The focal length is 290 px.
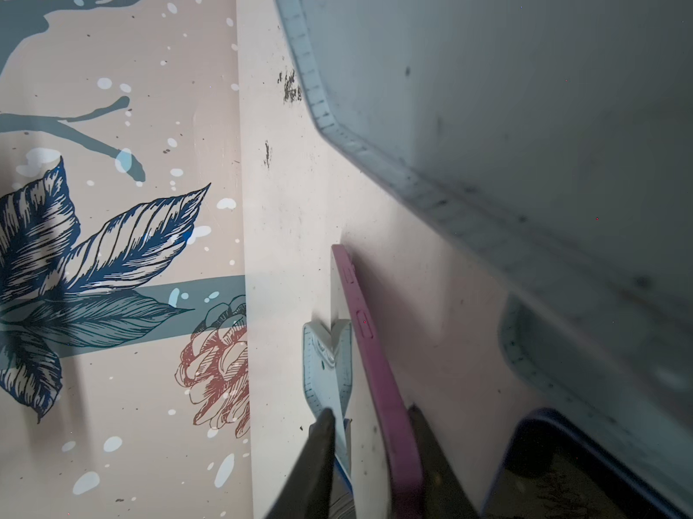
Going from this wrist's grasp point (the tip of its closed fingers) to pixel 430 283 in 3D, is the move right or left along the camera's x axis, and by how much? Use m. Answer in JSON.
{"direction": "right", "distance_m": 0.033}

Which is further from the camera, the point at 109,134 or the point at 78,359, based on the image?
the point at 78,359

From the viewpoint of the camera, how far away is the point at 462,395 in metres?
0.123

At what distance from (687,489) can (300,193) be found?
255 mm

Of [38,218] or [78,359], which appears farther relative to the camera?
[78,359]

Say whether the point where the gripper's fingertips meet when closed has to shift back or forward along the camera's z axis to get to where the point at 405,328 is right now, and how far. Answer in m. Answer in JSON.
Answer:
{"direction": "forward", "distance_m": 0.057}

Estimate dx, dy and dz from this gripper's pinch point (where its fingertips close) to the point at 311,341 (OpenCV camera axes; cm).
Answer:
(-3.5, 1.6, 15.8)

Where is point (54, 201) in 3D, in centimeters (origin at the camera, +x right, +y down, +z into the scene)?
(-36.4, -6.9, 39.5)

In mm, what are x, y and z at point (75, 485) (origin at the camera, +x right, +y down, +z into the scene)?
(-406, 318, 480)

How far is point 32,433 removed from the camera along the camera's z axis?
1.452ft

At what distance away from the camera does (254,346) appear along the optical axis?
1.591ft

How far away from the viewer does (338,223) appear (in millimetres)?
207

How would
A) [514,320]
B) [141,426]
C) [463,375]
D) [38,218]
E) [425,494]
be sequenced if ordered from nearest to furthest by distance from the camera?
[425,494]
[514,320]
[463,375]
[38,218]
[141,426]

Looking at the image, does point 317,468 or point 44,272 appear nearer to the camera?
point 317,468

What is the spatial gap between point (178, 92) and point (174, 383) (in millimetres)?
422

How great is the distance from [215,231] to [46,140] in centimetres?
20.7

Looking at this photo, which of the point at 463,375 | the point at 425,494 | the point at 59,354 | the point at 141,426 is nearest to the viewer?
the point at 425,494

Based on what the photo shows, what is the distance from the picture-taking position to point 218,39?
42.5 centimetres

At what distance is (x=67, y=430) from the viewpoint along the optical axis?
0.460 meters

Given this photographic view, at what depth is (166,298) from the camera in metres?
0.477

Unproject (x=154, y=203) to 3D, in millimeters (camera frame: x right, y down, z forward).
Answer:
(-273, -76, 441)

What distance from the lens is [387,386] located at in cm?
8.7

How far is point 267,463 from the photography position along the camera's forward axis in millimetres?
467

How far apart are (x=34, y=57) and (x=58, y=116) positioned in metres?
0.058

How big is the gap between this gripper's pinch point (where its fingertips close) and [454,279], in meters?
0.063

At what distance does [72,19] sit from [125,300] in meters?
0.332

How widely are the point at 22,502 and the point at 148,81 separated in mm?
577
